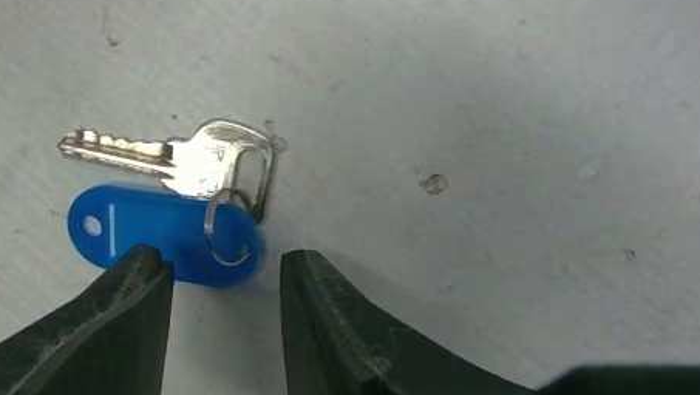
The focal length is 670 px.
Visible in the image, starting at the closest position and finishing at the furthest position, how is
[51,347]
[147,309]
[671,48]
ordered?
[51,347], [147,309], [671,48]

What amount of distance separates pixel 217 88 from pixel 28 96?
0.158 ft

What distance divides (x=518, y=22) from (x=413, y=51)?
0.022m

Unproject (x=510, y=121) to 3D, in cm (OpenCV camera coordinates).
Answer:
(3.4, -1.7, 15.1)

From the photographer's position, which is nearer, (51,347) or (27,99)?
(51,347)

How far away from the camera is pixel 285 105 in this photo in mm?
152

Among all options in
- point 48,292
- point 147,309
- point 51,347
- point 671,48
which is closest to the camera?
point 51,347

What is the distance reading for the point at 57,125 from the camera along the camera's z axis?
15.6 centimetres

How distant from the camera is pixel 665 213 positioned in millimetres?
155

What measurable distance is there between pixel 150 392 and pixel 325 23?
0.085 m

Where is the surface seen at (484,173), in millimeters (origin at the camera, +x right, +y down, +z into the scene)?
(29, -5, 154)

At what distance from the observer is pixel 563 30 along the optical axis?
0.146m

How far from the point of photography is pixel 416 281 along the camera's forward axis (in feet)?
0.528

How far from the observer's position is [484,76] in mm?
149

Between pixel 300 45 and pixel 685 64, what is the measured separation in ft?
0.257

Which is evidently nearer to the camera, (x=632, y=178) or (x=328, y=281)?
(x=328, y=281)

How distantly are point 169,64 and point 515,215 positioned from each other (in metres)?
0.085

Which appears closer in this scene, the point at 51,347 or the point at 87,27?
the point at 51,347

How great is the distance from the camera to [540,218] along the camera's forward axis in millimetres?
156

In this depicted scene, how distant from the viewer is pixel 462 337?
0.163m

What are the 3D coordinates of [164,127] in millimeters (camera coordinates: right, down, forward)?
(-44, -17, 155)

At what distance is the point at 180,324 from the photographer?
0.167m

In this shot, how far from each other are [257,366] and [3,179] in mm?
80
